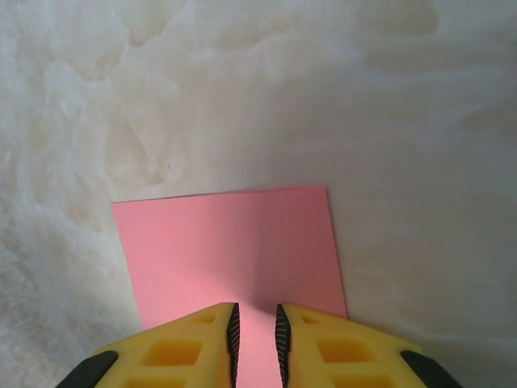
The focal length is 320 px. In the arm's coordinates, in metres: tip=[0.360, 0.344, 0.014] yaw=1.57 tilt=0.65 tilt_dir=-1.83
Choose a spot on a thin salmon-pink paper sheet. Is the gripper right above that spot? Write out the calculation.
Thin salmon-pink paper sheet: pixel (257, 250)
Going straight down, the gripper lands at: (267, 311)
Offset right in the image ≈ -0.003 m
Offset up in the image ≈ 0.020 m
Image right, in the arm's axes = (cos(yaw), sin(yaw)) = (cos(1.57), sin(1.57)) = (0.001, 1.000)
Image up, in the arm's axes = (-sin(yaw), cos(yaw)) = (-1.000, 0.001)
Move = offset right × image right + offset up × image up = -0.003 × (0.001, 1.000) + 0.020 × (-1.000, 0.001) = (-0.020, -0.003) m
Goal = tip + move = (0.360, 0.344) + (-0.020, -0.003) = (0.340, 0.341) m
Distance to move = √((-0.020)² + (-0.003)²) = 0.02022 m
Lined up (within 0.02 m)? 0.02022 ≥ 0.02, so no
